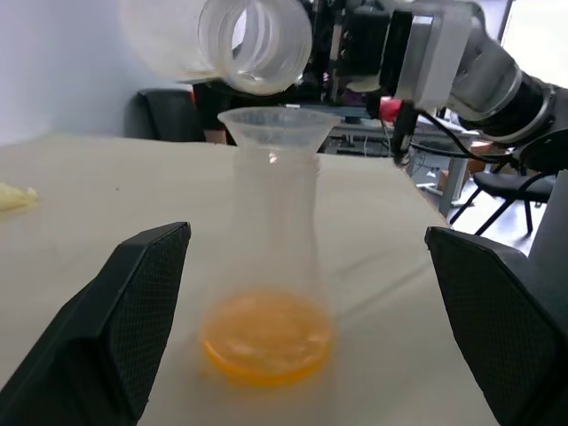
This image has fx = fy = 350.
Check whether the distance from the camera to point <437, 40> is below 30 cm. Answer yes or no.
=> yes
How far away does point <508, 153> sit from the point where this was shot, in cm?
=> Roughly 33.1 cm from the viewpoint.
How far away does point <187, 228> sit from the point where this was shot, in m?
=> Somewhere near 0.101 m.
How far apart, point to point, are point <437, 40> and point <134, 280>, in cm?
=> Approximately 21.0 cm.
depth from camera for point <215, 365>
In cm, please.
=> It's about 21.0 cm away.
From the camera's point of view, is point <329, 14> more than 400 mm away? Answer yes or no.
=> no
